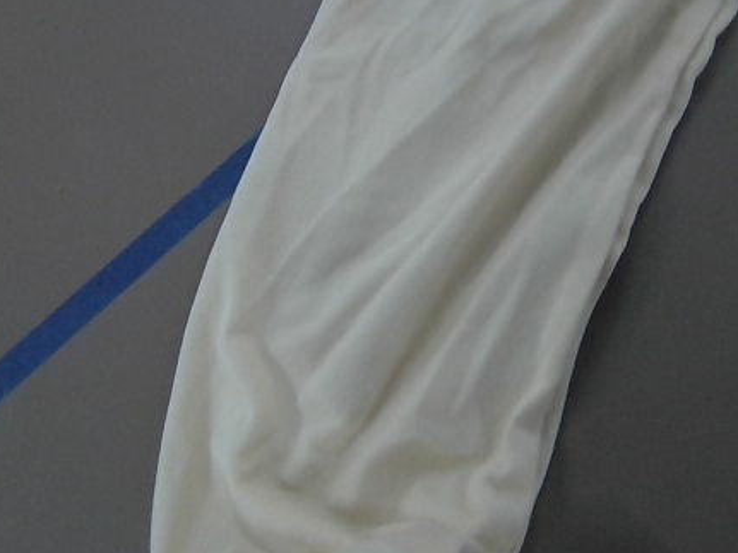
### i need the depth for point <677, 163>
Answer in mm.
Point <677, 163> sits about 219 millimeters away.

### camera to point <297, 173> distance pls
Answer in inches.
It's about 9.0 inches away.

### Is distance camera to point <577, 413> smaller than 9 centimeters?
No

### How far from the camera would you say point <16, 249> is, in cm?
It's 23.6 centimeters away.

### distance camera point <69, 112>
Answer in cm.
Roughly 24.7 centimeters from the viewpoint.

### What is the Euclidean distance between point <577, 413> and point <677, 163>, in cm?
The distance is about 7.4 centimeters.

